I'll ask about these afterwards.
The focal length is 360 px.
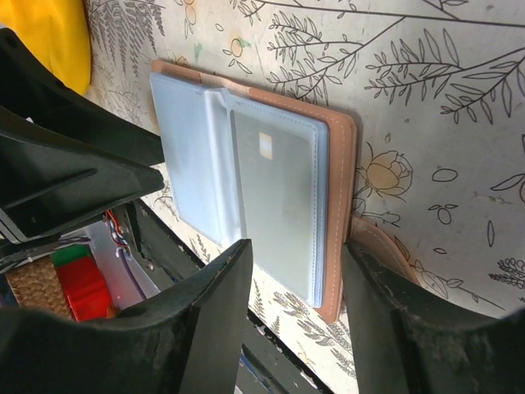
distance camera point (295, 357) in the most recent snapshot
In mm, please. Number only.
232
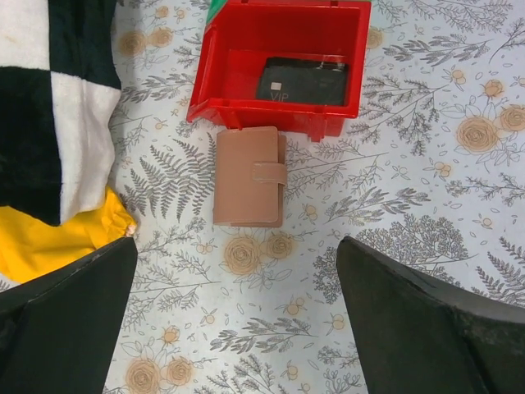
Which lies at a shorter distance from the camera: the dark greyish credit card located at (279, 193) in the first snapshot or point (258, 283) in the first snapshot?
dark greyish credit card located at (279, 193) in the first snapshot
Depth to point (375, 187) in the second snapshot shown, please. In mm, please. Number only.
389
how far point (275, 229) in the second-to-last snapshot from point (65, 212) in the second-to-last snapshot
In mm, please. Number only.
131
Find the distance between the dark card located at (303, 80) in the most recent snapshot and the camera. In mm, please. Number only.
396
